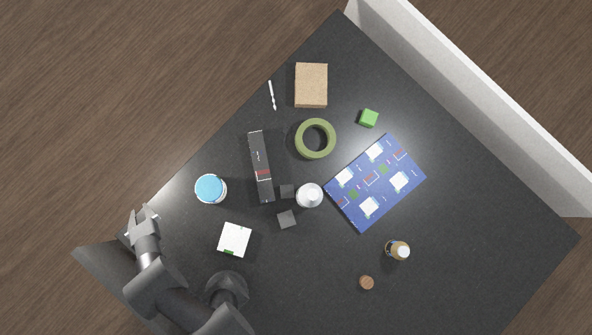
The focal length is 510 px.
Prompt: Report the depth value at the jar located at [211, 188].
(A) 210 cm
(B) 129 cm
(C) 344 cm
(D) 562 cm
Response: (B)

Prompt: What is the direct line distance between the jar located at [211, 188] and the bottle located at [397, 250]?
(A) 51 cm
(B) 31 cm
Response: (A)

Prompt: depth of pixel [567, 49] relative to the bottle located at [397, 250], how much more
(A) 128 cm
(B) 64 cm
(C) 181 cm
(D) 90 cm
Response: (D)

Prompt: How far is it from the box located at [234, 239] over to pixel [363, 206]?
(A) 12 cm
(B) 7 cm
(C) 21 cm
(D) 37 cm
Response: (D)

